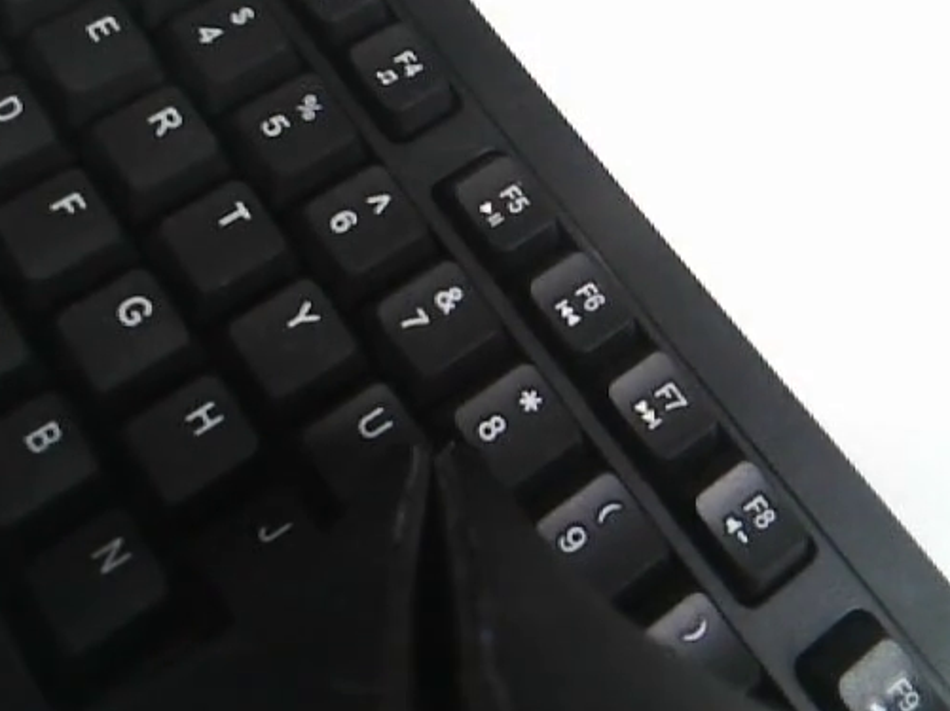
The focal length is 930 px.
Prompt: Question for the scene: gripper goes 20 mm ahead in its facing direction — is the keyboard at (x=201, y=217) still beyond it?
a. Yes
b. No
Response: a. Yes

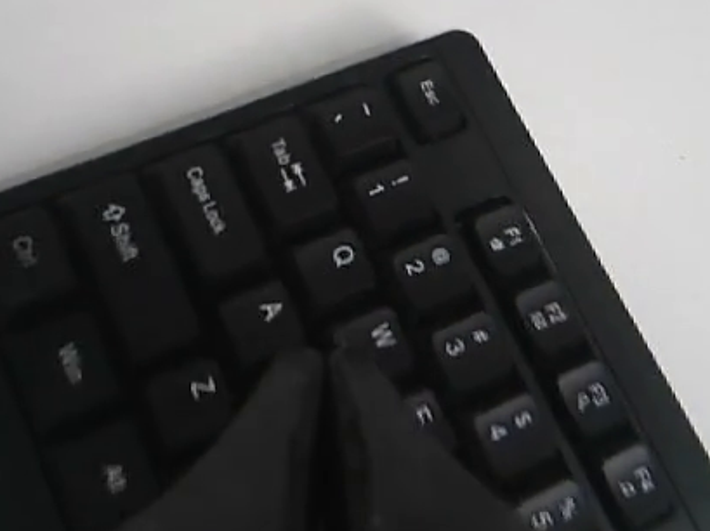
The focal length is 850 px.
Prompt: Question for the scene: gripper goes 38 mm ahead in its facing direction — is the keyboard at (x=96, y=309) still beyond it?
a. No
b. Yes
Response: b. Yes

